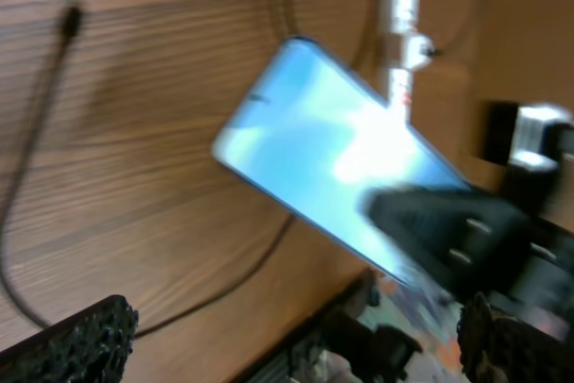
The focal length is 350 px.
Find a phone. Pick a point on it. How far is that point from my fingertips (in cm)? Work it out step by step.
Where the fingertips would meet: at (298, 314), depth ≈ 9.5 cm
Phone: at (314, 142), depth ≈ 17.8 cm
Forward = object depth − fingertip depth = 17.8 − 9.5 = 8.3 cm
Right of the fingertips ≈ 0.7 cm
Down from the fingertips ≈ -5.9 cm
Total distance = √(forward² + right² + down²) = √(8.3² + 0.7² + (-5.9)²) = 10.2 cm
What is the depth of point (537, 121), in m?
0.199
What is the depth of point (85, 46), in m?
0.253
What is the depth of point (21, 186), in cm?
24.8
